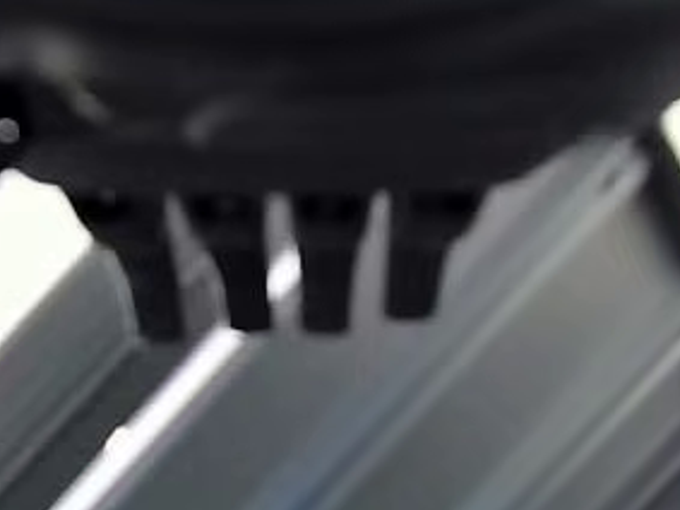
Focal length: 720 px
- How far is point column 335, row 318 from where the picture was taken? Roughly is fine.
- ~13 cm
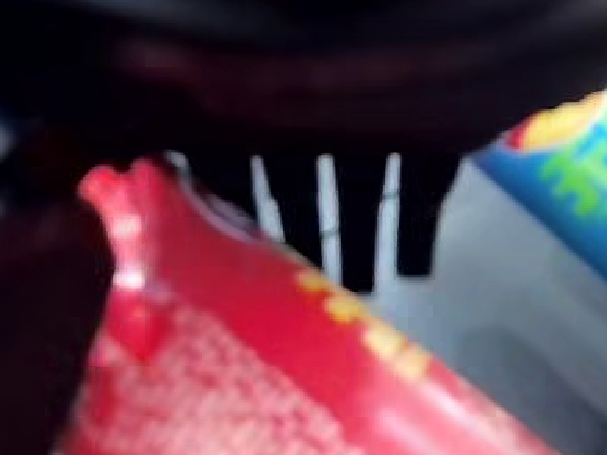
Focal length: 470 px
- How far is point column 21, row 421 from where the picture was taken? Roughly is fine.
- ~7 cm
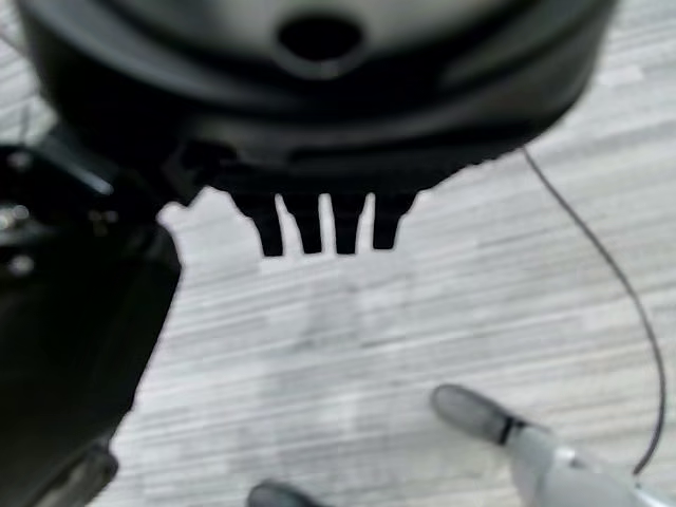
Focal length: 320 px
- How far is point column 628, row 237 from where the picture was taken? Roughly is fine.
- ~56 cm
